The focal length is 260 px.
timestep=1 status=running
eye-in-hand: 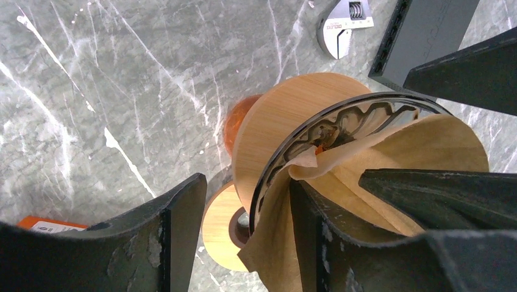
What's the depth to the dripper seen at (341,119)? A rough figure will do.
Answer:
It's 111 millimetres away.
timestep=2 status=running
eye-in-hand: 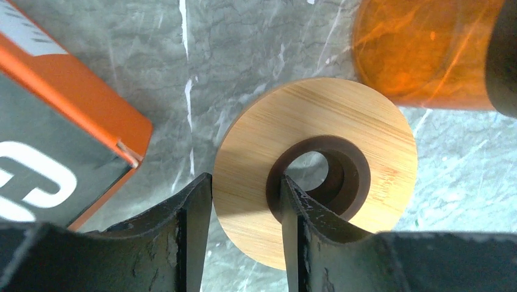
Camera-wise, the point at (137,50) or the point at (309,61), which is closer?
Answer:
That would be the point at (137,50).
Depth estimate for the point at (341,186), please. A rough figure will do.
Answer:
About 164 millimetres.
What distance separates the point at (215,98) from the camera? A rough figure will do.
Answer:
Somewhere near 151 millimetres.
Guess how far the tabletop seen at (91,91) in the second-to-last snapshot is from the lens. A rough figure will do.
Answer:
It's 250 millimetres away.
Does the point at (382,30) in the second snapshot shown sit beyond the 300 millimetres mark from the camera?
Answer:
no
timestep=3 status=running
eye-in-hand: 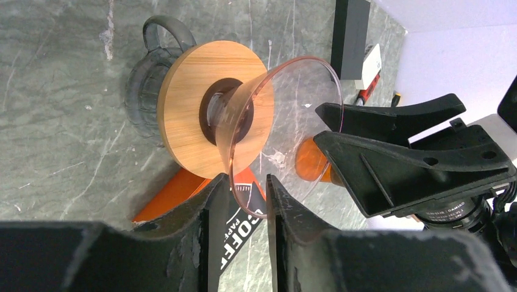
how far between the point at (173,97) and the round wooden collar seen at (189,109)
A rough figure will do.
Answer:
Approximately 16 millimetres.
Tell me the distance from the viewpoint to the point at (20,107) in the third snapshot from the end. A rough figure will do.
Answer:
The camera is 236 millimetres from the point at (20,107) in the third snapshot from the end.
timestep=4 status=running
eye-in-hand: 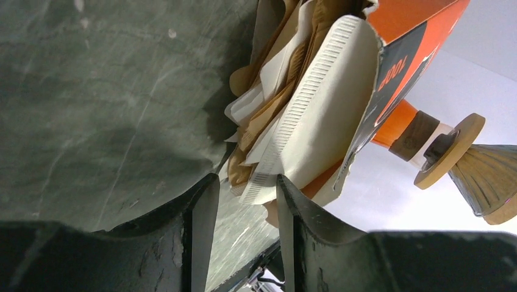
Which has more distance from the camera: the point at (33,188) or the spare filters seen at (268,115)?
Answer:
My answer is the spare filters seen at (268,115).
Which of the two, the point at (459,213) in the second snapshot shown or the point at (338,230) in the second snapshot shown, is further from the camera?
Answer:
The more distant is the point at (459,213) in the second snapshot shown.
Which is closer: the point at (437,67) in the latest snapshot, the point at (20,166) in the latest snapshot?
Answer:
The closer one is the point at (20,166) in the latest snapshot.
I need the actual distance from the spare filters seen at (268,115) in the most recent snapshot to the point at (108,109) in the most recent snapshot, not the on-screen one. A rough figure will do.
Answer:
About 57 millimetres, straight-line.
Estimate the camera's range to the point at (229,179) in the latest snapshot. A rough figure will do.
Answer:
I'd estimate 164 millimetres.
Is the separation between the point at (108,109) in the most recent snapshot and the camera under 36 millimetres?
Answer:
no
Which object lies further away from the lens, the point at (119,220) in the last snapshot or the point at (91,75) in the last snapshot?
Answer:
The point at (119,220) in the last snapshot, it's more distant.
